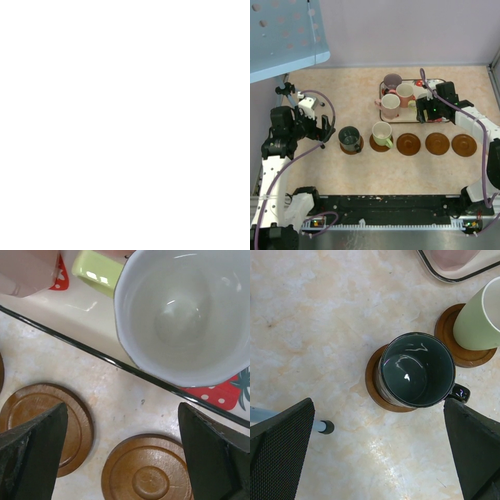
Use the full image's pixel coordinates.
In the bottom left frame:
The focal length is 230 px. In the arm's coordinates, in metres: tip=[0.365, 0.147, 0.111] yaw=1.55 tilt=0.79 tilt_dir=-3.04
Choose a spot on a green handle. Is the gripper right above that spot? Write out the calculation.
Green handle: at (99, 272)
Spot straight below the gripper: (134, 388)
Gap right in the picture ≈ -0.012 m
Gap up in the picture ≈ 0.082 m
Picture right, in the arm's axes = (cos(yaw), sin(yaw)) = (cos(1.55), sin(1.55)) = (0.021, 1.000)
Picture up, in the arm's axes = (-sin(yaw), cos(yaw)) = (-1.000, 0.021)
Move = gap right · picture right + gap up · picture up = -0.012 · (0.021, 1.000) + 0.082 · (-1.000, 0.021) = (-0.082, -0.010) m
Goal = tip + move = (0.365, 0.147) + (-0.082, -0.010) = (0.283, 0.137) m
Length of the move = √((-0.082)² + (-0.010)²) = 0.083 m
Lined up (within 0.02 m)? 0.083 ≥ 0.02, so no
